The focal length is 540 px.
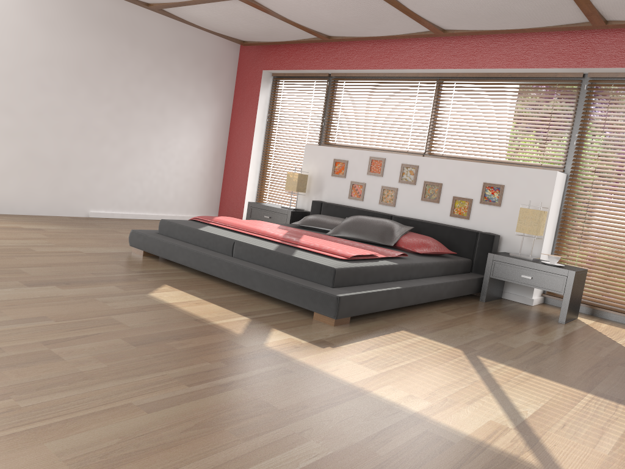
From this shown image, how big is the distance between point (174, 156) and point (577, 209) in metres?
4.67

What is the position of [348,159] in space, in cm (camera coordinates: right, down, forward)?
(40, -84, 609)

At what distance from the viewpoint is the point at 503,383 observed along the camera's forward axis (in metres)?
2.61

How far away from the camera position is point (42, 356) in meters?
2.12

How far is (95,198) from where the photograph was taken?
6174mm

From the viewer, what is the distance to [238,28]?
597 cm

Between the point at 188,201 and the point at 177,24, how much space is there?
2.21 meters

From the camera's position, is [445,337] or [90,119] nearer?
[445,337]

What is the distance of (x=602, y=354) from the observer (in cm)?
346

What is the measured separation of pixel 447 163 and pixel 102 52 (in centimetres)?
390

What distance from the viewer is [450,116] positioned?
18.6 feet

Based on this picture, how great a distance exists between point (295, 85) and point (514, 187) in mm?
3318

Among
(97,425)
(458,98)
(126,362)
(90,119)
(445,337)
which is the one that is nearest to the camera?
(97,425)

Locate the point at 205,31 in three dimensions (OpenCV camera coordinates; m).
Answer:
(-1.29, -2.45, 6.54)

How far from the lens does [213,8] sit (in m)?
5.46

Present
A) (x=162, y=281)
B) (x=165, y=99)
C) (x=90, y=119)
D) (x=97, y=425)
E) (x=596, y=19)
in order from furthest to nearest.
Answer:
1. (x=165, y=99)
2. (x=90, y=119)
3. (x=596, y=19)
4. (x=162, y=281)
5. (x=97, y=425)

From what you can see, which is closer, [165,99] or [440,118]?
[440,118]

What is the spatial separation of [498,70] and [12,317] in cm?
459

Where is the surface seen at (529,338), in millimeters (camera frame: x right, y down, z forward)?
(1440, 690, 3591)

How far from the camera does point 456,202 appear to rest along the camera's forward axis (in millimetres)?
5264

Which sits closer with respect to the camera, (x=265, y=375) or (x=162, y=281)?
(x=265, y=375)

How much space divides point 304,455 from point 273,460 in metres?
0.11

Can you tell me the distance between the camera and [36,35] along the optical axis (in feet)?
17.6
